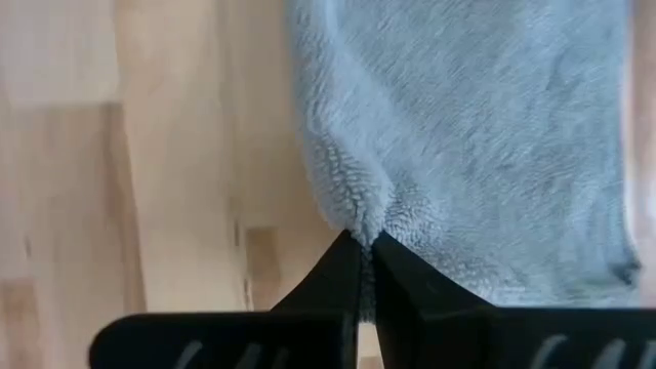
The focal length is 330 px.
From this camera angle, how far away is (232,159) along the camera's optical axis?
0.445 feet

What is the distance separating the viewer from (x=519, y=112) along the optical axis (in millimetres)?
142

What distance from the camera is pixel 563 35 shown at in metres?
0.14

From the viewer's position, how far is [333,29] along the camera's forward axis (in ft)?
0.43

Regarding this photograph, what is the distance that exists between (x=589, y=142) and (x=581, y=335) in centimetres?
14.5

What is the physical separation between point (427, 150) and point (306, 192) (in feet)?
0.18

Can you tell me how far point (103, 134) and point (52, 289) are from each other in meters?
0.07

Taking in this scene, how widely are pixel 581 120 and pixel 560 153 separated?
0.057 feet

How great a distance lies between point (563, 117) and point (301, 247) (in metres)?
0.13

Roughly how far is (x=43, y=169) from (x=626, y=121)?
0.813 feet

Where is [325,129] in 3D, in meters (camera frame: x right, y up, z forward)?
(-0.003, 0.021, 0.128)

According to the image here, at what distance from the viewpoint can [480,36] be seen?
0.14 metres

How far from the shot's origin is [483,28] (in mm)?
138

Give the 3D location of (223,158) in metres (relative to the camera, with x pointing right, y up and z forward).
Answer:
(-0.045, 0.011, 0.136)

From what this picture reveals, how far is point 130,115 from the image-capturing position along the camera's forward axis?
13.2 centimetres

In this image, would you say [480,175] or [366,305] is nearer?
[366,305]

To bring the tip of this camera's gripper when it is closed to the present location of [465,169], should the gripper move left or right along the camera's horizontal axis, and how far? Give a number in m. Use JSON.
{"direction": "right", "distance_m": 0.046}

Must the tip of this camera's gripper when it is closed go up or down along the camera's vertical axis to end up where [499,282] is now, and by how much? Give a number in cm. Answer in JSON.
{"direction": "down", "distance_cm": 2.4}

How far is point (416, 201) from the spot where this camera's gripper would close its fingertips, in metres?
0.04

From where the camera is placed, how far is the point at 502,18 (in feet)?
0.45

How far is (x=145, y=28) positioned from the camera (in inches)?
5.13

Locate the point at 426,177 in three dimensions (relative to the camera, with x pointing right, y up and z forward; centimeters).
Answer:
(3.9, 0.3, 13.8)

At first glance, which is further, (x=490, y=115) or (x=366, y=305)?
(x=490, y=115)

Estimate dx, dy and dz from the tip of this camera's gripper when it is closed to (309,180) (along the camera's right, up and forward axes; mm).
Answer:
(-20, 20, 24)
